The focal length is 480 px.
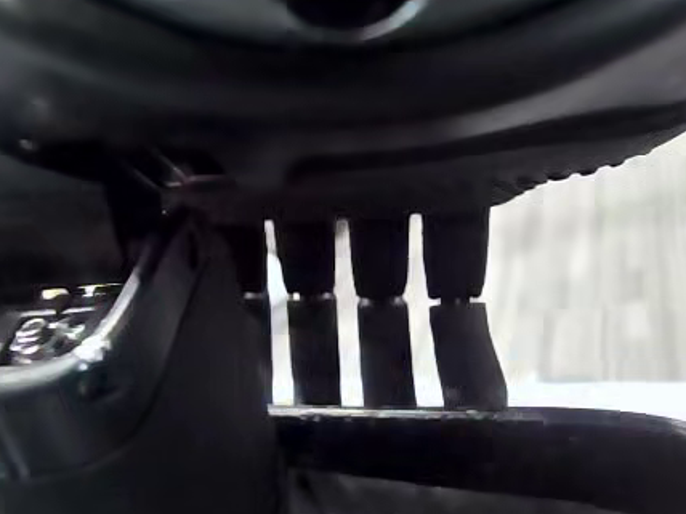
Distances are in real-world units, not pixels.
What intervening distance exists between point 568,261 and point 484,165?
3.198 ft

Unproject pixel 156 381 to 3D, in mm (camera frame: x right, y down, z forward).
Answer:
(-21, 14, 52)

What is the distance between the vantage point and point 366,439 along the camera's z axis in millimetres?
101

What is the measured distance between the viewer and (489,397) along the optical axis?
0.110 metres

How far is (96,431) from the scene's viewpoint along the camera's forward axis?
0.150 feet

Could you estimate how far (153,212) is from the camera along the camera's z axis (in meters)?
0.061

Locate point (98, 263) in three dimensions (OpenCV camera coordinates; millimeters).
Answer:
(-28, 1, 54)

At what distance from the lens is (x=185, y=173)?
6.4 cm

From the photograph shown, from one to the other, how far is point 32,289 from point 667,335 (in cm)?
89.1

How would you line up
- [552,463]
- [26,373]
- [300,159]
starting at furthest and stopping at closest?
[552,463], [300,159], [26,373]

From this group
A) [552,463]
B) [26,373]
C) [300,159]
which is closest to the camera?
[26,373]

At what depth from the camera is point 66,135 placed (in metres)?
0.052

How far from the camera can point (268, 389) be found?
99 millimetres

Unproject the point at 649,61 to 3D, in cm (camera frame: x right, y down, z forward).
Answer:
(3.3, -2.1, 5.7)

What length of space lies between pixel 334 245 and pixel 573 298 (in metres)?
0.878

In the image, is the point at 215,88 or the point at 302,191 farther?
the point at 302,191

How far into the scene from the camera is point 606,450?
98 mm

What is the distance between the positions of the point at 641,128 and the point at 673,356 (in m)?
0.818

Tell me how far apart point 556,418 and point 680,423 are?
0.96 inches

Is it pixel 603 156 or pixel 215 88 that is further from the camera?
pixel 603 156

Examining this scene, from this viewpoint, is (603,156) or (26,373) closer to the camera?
(26,373)

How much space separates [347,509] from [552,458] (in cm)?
4.3

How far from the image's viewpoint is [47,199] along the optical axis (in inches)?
2.09
